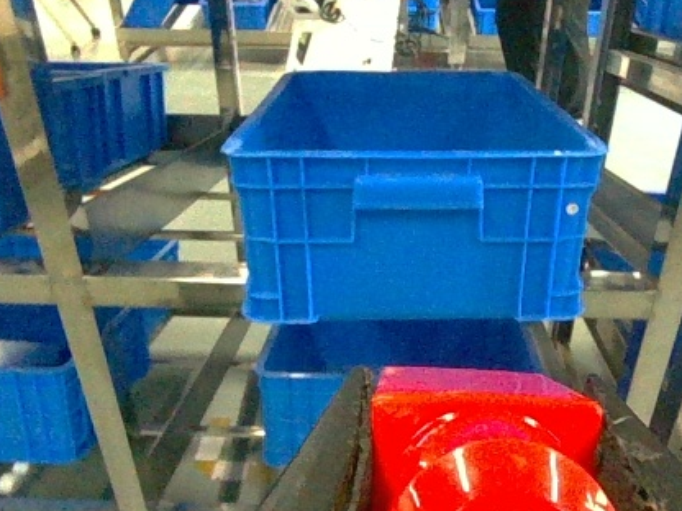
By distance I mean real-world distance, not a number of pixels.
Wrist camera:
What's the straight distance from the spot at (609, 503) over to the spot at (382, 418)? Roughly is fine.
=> 3 centimetres
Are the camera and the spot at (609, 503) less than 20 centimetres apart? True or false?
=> true
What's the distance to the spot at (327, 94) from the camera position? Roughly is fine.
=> 88 centimetres
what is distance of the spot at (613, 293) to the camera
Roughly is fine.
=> 65 centimetres
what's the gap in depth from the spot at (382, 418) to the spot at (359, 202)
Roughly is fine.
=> 45 centimetres
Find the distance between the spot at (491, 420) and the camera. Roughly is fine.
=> 8 centimetres
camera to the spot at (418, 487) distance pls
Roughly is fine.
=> 7 centimetres
